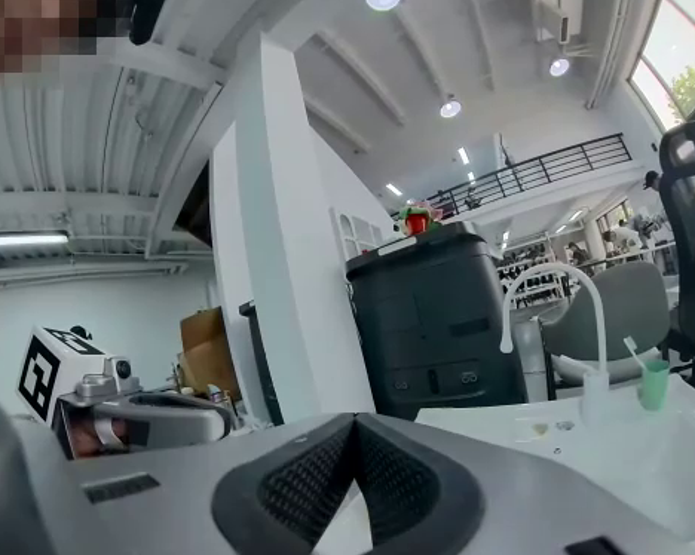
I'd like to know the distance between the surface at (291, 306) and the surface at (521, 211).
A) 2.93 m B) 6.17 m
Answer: B)
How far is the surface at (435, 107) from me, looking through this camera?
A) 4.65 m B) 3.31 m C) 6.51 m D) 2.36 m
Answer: A)
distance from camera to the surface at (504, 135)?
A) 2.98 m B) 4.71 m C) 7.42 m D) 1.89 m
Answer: B)
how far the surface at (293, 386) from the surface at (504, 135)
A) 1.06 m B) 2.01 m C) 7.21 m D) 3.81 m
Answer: C)
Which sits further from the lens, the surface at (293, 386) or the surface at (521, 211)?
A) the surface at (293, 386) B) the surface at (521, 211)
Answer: B)
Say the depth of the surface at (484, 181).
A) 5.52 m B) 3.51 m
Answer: A)
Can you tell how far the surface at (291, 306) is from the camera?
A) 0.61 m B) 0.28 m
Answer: A)
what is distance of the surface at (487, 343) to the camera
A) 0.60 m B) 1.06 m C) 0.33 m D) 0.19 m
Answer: A)
